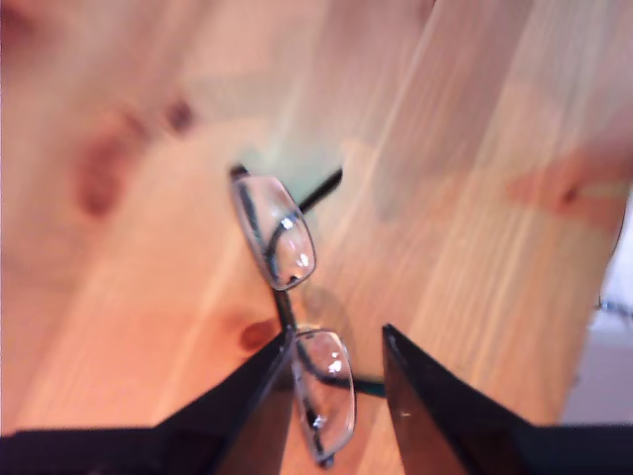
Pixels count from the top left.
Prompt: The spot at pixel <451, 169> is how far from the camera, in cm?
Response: 21.3 centimeters.

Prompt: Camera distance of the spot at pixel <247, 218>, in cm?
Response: 19.8 centimeters.

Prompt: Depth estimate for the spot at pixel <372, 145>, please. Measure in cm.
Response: 20.8 centimeters.

